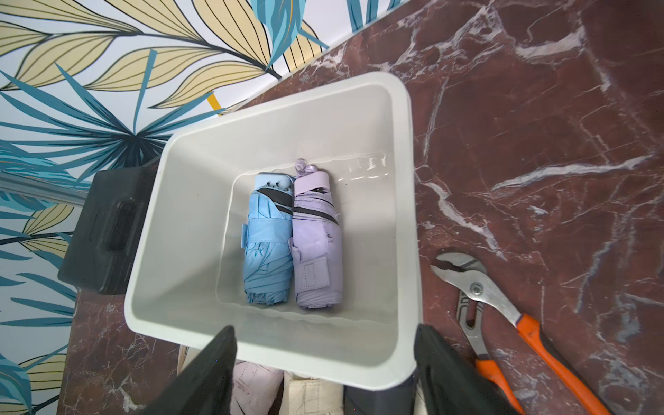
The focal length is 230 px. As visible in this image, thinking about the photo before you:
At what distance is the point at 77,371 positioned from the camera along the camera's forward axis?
47.8 cm

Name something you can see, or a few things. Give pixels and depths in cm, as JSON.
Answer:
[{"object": "light-blue folded umbrella", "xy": [268, 248], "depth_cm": 30.4}, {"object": "off-white rectangular plastic storage box", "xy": [287, 104], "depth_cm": 22.8}, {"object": "lilac folded umbrella", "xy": [316, 245], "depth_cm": 28.3}]

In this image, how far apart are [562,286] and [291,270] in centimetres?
29.0

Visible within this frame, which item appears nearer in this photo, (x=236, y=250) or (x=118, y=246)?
(x=236, y=250)

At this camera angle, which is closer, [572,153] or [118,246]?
[572,153]

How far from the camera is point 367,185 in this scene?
1.053ft

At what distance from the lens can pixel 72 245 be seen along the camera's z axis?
19.29 inches

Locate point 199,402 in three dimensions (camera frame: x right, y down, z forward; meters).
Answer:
(-0.038, 0.055, 0.069)

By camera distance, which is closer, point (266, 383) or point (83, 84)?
point (266, 383)

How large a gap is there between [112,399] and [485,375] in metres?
0.60

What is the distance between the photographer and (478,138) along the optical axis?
28.7cm

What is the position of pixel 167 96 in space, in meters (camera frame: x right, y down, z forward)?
(-0.323, -0.205, 0.475)

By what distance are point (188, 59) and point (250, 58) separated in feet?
0.36

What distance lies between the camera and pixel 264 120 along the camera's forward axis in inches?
9.88

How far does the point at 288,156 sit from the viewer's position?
0.32m

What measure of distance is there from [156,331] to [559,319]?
37.8 cm

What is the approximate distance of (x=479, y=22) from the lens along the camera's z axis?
0.33 m

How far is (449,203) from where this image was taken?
0.923 feet
